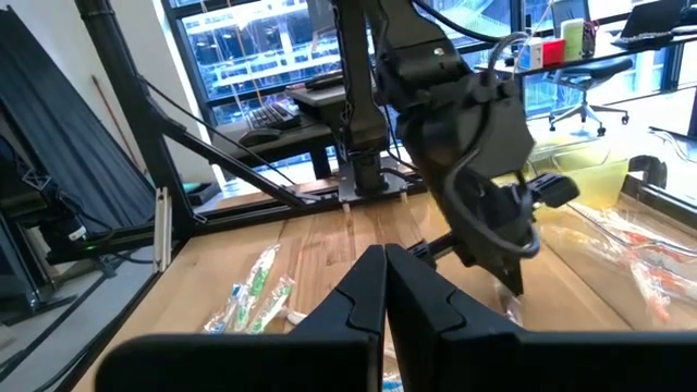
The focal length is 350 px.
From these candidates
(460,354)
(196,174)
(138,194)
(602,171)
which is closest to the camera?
(460,354)

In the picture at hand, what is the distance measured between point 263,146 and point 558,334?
0.994 meters

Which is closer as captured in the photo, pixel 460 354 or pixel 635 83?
pixel 460 354

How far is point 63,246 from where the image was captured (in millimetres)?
677

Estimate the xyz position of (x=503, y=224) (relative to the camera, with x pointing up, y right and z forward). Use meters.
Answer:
(-0.023, 0.118, 0.281)

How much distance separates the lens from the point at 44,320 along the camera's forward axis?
203.0 cm

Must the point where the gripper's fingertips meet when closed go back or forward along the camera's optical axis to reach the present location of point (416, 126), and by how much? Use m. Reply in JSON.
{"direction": "forward", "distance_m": 0.192}

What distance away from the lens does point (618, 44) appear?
82.57 inches

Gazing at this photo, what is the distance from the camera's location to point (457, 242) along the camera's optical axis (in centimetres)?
34.8

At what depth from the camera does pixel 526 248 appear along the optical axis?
0.284 metres

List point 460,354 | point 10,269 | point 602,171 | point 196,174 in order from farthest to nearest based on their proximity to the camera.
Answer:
point 196,174
point 10,269
point 602,171
point 460,354

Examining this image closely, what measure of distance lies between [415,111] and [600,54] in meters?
2.332

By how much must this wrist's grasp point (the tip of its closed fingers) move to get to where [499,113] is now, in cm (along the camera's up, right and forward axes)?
(7.8, 9.5, 14.8)

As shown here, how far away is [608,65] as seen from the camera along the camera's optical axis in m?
2.885

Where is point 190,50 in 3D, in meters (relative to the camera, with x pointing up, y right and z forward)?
(1.380, -1.579, 3.338)

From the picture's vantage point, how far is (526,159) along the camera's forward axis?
26.3 cm

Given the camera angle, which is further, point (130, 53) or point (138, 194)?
point (138, 194)

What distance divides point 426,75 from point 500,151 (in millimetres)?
102

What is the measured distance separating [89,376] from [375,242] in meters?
0.374

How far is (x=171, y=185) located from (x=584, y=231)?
2.102 feet

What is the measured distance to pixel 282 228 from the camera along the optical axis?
63.2cm

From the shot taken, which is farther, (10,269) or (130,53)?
(10,269)

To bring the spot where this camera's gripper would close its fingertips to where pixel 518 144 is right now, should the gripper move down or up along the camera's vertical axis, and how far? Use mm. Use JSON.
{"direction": "up", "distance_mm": 57}

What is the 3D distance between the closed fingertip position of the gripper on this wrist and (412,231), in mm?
433

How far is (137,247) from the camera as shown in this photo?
689 millimetres

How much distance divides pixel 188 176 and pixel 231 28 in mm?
1503

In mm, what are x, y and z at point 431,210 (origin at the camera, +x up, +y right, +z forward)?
(-25, 125, 580)
